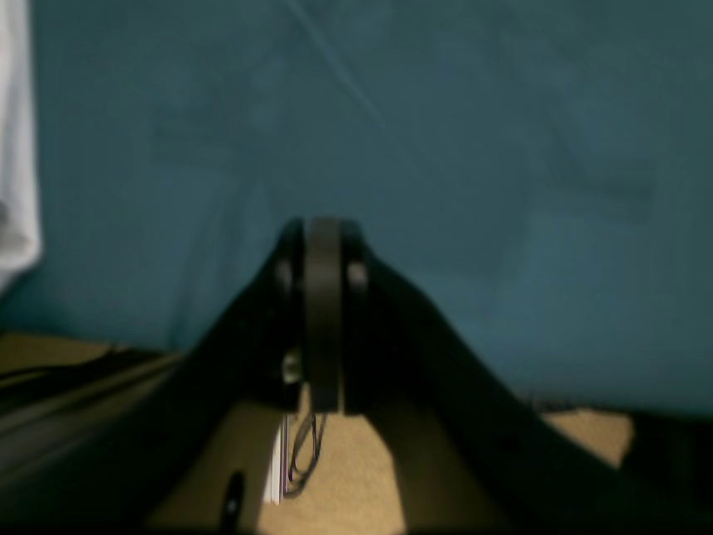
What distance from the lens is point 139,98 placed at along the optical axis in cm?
20.2

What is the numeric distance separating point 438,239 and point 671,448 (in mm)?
822

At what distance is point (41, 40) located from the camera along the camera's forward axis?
0.205m

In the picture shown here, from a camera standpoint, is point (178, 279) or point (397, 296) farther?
point (178, 279)

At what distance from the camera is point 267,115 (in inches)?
7.61

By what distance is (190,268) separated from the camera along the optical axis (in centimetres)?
20.0

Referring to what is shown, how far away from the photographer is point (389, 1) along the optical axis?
7.28 inches

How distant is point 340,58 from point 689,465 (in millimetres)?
901

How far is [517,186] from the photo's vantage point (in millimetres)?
181

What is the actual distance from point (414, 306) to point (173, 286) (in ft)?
0.486

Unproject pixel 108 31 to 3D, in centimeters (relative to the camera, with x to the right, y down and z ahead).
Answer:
(-11.3, -10.8, 20.3)

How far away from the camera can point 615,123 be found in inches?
6.94

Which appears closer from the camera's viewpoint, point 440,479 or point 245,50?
point 440,479

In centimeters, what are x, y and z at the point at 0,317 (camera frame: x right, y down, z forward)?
(-17.4, 2.4, 21.1)

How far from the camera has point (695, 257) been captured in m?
0.174

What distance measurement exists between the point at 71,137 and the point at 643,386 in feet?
0.871

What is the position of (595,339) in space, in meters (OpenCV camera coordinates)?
(0.091, 0.027, 0.177)

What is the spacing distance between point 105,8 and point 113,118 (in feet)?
0.163

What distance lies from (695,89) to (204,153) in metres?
0.193

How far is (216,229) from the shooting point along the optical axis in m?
0.198

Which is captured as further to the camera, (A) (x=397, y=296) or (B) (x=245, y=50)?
(B) (x=245, y=50)
